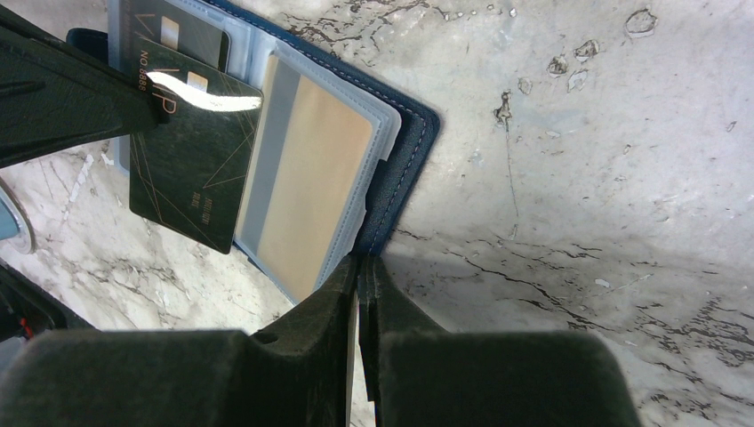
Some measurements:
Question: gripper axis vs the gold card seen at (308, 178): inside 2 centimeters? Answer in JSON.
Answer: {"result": false}

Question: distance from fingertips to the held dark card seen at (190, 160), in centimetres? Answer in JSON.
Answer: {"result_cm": 8.8}

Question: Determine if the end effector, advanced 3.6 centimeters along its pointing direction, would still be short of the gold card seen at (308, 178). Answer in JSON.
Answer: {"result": false}

